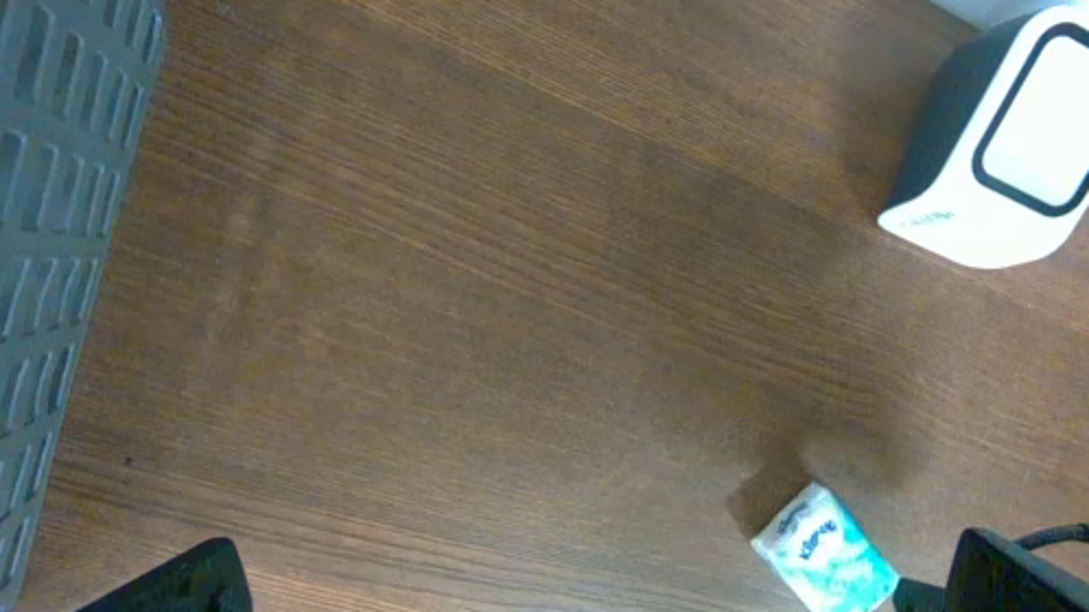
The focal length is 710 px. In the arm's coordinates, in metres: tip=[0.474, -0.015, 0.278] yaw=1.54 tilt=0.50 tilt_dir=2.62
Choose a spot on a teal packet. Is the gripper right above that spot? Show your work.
Teal packet: pixel (812, 543)
Where the gripper would land: (466, 374)
Error right in the image ≈ 0.190 m
Error up in the image ≈ -0.094 m
Image right, in the arm's axes = (cos(yaw), sin(yaw)) = (cos(1.54), sin(1.54)) = (0.031, 1.000)
Image up, in the arm's axes = (-sin(yaw), cos(yaw)) = (-1.000, 0.031)
Move = error right * image right + error up * image up = 0.190 * (0.031, 1.000) + (-0.094) * (-1.000, 0.031) = (0.100, 0.187) m
Goal = tip + move = (0.474, -0.015) + (0.100, 0.187) = (0.574, 0.172) m
Length of the move = sqrt(0.100^2 + 0.187^2) = 0.212 m
Lined up (within 0.02 m)? 0.212 >= 0.02, so no
